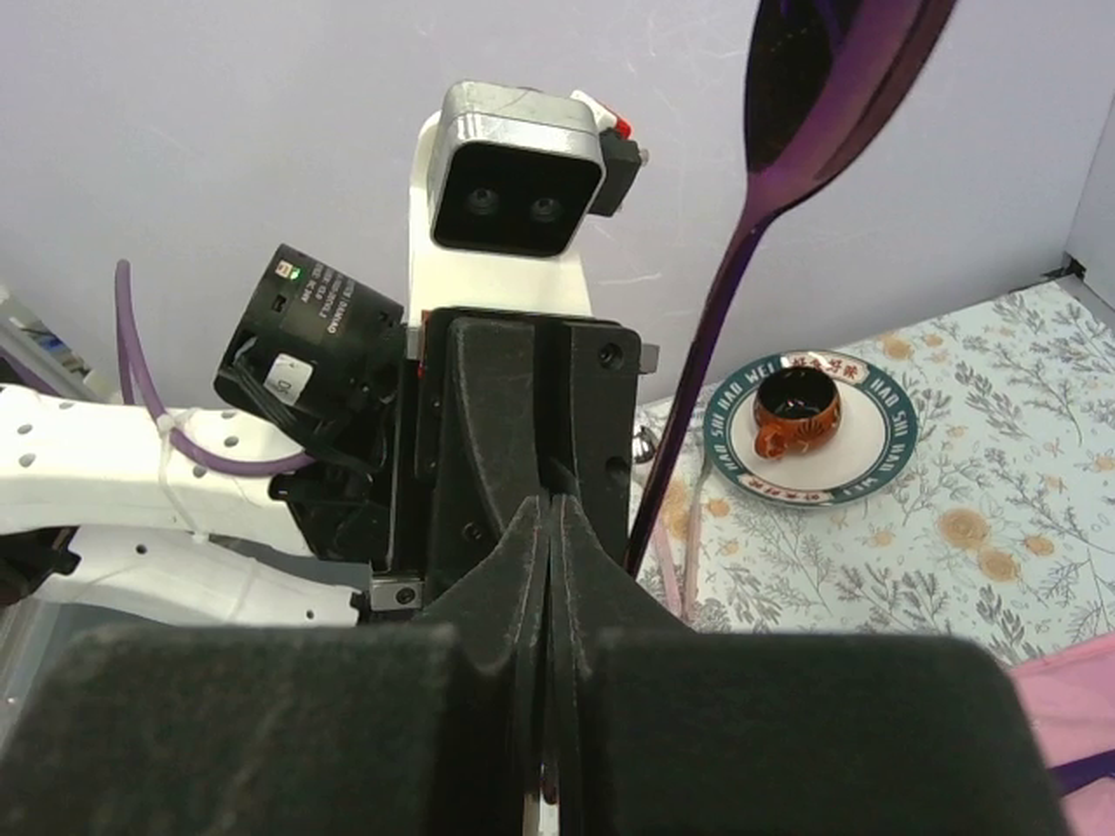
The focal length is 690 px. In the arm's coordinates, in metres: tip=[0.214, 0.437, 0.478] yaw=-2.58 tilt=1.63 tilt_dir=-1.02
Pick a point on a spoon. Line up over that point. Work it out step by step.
Spoon: pixel (833, 65)
Going straight down, the gripper lands: below the image
Gap right in the image ≈ 0.059 m
Gap up in the image ≈ 0.005 m
Image right, in the arm's axes = (cos(yaw), sin(yaw)) = (cos(-2.58), sin(-2.58)) = (-0.846, -0.533)
Image up, in the arm's axes = (-sin(yaw), cos(yaw)) = (0.533, -0.846)
Move = gap right × image right + gap up × image up = 0.059 × (-0.846, -0.533) + 0.005 × (0.533, -0.846) = (-0.047, -0.036) m
Goal = tip + move = (0.214, 0.437) + (-0.047, -0.036) = (0.167, 0.401) m
Distance to move = √((-0.047)² + (-0.036)²) = 0.059 m
Lined up to begin with (within 0.02 m)? 0.059 ≥ 0.02, so no
